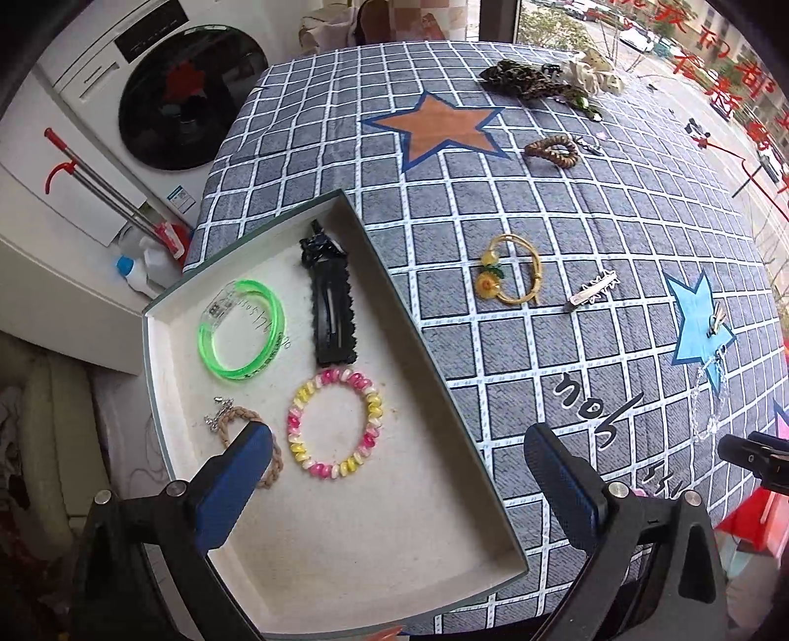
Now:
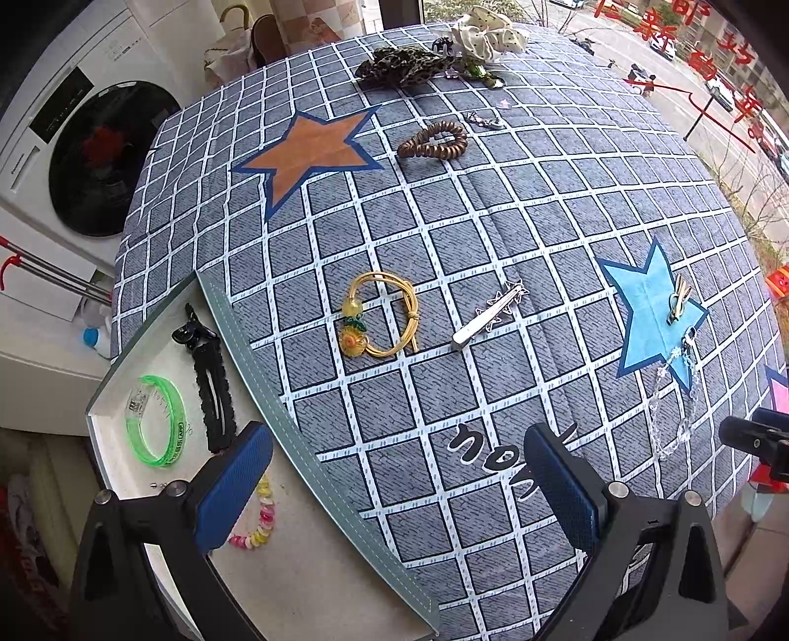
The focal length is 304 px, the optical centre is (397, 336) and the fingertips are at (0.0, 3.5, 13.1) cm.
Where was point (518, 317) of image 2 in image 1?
[610, 299]
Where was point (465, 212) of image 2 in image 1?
[575, 211]
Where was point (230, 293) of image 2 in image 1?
[362, 222]
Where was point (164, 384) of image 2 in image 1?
[267, 292]
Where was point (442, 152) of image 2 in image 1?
[561, 160]
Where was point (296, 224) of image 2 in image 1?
[435, 181]
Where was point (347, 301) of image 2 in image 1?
[487, 251]
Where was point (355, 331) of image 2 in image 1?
[493, 277]
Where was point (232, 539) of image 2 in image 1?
[313, 467]
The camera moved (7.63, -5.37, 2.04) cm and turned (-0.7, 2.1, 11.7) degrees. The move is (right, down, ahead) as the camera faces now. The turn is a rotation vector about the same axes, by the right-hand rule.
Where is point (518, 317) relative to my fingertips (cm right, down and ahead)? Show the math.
In image 1: (610, 299)
Lens distortion: too large to triangulate
Depth ≈ 18.7 cm
Right of the camera ≈ 7.9 cm
Down from the camera ≈ -1.2 cm
Offset = (right, down, depth) - fingertips = (7.9, -1.2, 18.7) - (0.0, 3.5, 13.1) = (7.9, -4.7, 5.6) cm
Between the fingers? no
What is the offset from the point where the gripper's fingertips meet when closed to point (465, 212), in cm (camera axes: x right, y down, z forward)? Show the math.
In image 1: (575, 211)
Lens distortion: too large to triangulate
Depth ≈ 20.9 cm
Right of the camera ≈ 5.0 cm
Down from the camera ≈ -9.3 cm
Offset = (right, down, depth) - fingertips = (5.0, -9.3, 20.9) - (0.0, 3.5, 13.1) = (5.0, -12.8, 7.8) cm
Between the fingers? no
